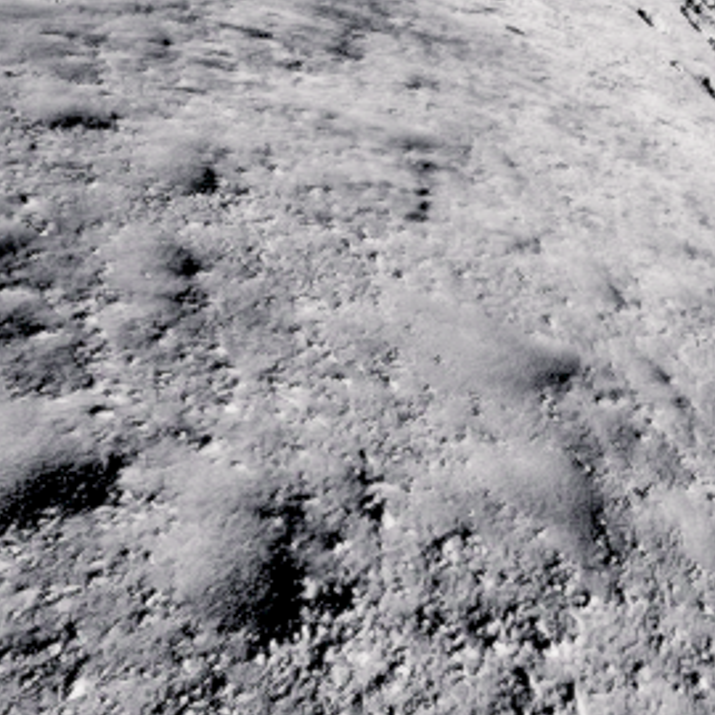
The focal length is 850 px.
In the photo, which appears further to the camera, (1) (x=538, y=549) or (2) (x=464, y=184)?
(2) (x=464, y=184)

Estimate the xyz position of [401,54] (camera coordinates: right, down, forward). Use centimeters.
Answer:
(68, -419, 1240)

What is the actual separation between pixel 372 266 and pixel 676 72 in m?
25.5

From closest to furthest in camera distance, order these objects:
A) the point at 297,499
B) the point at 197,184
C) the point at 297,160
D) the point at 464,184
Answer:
the point at 297,499 < the point at 197,184 < the point at 297,160 < the point at 464,184

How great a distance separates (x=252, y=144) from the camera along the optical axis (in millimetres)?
7822

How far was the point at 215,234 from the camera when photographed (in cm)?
629

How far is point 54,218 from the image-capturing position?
575 cm

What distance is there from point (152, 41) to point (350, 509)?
6.29 metres

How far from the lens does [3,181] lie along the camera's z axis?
5937 mm

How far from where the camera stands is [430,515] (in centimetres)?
446

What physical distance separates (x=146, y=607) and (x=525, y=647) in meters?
1.75

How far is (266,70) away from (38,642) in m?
7.59

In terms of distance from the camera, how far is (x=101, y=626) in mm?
3242

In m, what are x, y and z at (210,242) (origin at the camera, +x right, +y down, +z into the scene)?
(-1.00, -0.77, 6.16)

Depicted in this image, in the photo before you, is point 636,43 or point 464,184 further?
point 636,43

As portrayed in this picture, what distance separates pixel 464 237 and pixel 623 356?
6.17ft

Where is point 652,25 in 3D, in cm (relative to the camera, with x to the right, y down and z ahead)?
(1057, -1161, 3057)

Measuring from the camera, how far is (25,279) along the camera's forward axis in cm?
505

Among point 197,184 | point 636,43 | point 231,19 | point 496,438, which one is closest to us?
point 496,438

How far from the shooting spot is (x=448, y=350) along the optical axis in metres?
6.13

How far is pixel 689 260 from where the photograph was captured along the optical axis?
35.7ft

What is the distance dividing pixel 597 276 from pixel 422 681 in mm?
5965
